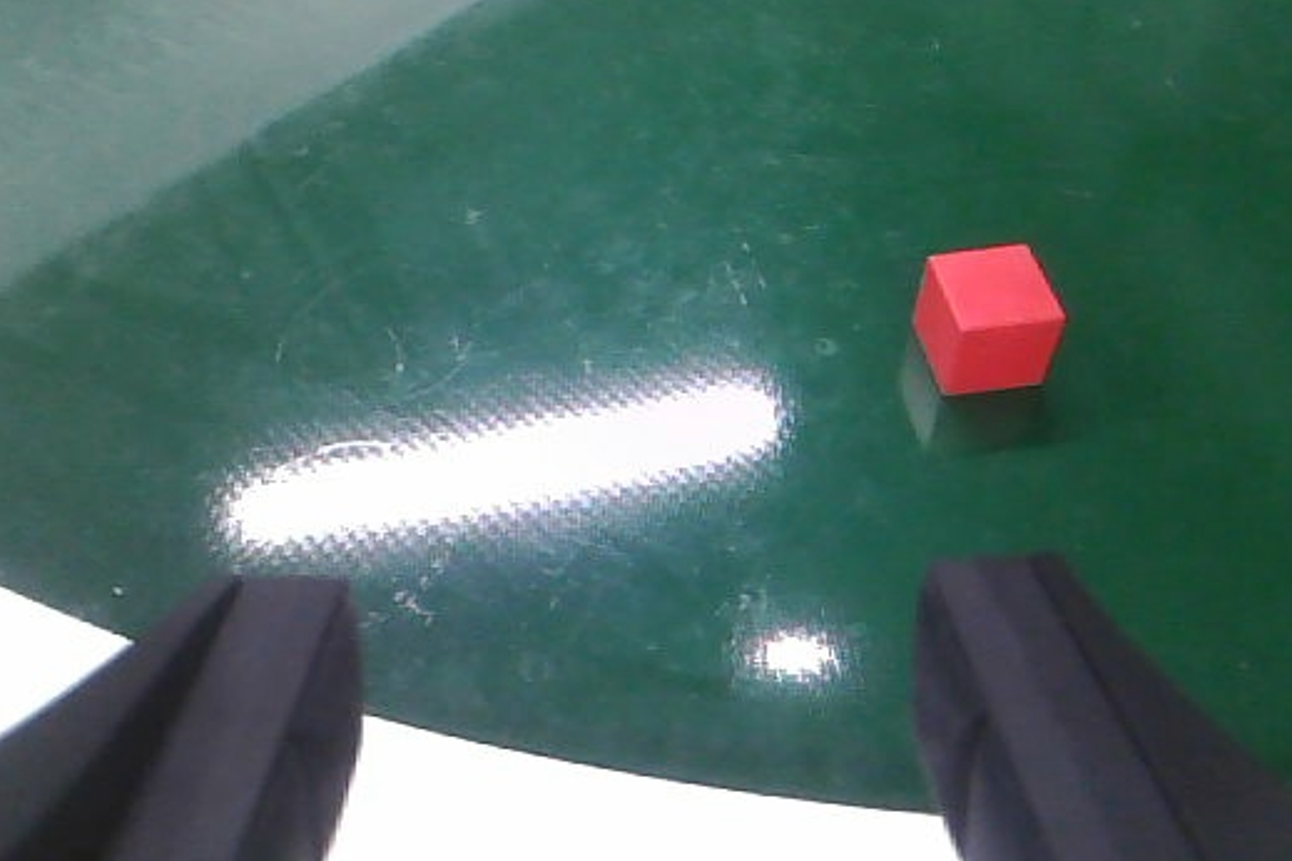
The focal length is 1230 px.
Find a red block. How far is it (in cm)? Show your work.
Position in the image: (992, 319)
Endpoints: (917, 329), (1060, 310)
Size in pixels = sqrt((1060 - 917)^2 + (329 - 310)^2) = 144 px
Physical size: about 4.9 cm
Distance from the camera = focal length * physical size / size in pixels = 1230 * 4.9 / 144 = 41.9 cm
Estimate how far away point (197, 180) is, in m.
0.498
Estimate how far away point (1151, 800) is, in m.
0.082
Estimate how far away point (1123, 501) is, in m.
0.391
